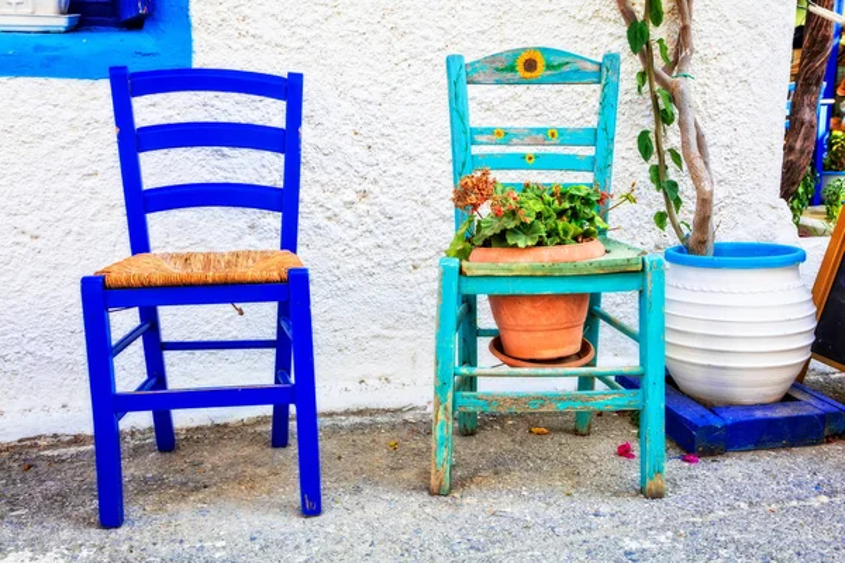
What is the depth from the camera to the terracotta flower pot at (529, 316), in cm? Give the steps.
Opposite edges: (470, 254), (604, 254)
Actual span across the line of sight: about 33.6 cm
Apparent span = 604 - 470 = 134 px
Focal length: about 850 px
Depth = focal length * actual span / apparent span = 850 * 33.6 / 134 = 213.1 cm
